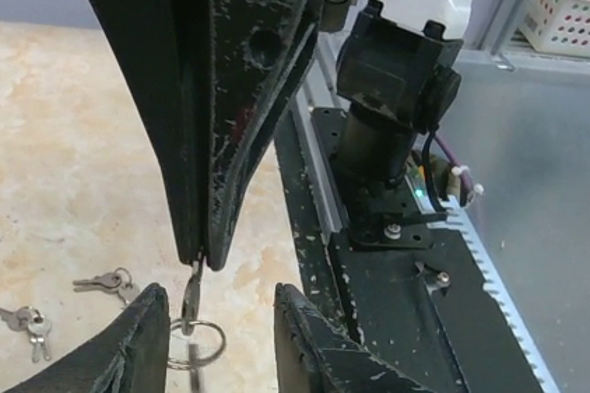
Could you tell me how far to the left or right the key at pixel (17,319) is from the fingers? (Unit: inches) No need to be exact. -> Left 5 in.
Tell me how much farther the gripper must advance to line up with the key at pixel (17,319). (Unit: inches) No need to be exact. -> 4 in.
